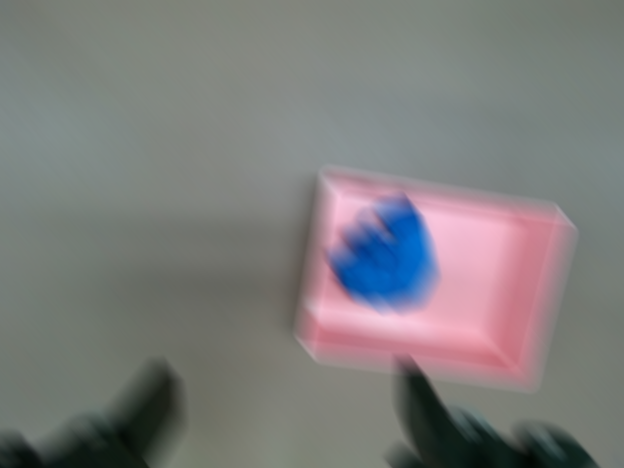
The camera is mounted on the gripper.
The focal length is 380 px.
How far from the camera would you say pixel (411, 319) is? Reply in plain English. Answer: Roughly 0.613 m from the viewpoint.
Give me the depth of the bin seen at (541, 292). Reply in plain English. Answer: 0.518 m or so.
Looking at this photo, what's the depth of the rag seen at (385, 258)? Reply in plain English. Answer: Somewhere near 0.558 m.
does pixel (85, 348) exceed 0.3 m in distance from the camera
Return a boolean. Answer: True
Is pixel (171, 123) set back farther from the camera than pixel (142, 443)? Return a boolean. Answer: True
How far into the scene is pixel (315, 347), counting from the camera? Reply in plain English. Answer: The camera is 0.527 m from pixel (315, 347).
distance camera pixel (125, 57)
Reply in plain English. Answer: Around 0.545 m.
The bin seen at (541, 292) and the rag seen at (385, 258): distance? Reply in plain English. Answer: roughly 0.218 m
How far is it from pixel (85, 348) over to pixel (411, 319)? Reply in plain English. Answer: Approximately 0.534 m.
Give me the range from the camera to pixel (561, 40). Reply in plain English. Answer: 0.551 m from the camera.
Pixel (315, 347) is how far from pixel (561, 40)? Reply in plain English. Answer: Approximately 0.574 m.
